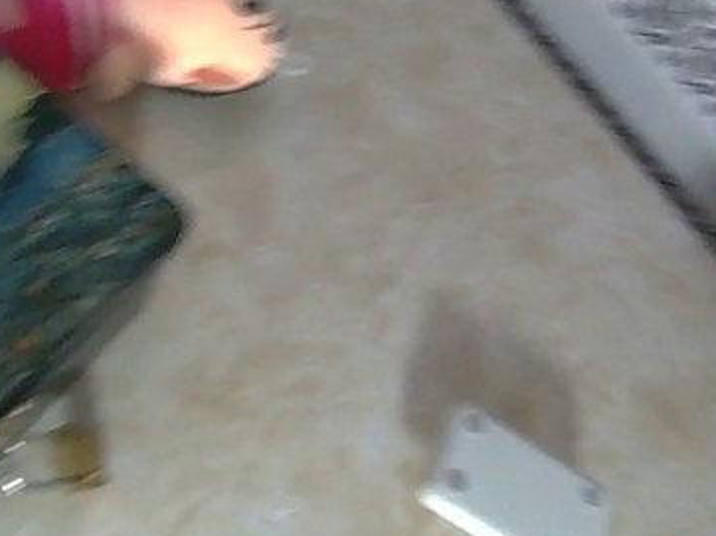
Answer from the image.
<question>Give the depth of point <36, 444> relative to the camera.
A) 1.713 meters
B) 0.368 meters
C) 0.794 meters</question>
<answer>B) 0.368 meters</answer>
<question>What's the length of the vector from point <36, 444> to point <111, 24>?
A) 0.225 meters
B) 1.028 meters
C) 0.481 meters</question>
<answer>A) 0.225 meters</answer>
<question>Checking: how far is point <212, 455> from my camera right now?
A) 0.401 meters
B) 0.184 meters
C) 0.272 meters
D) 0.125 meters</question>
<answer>A) 0.401 meters</answer>
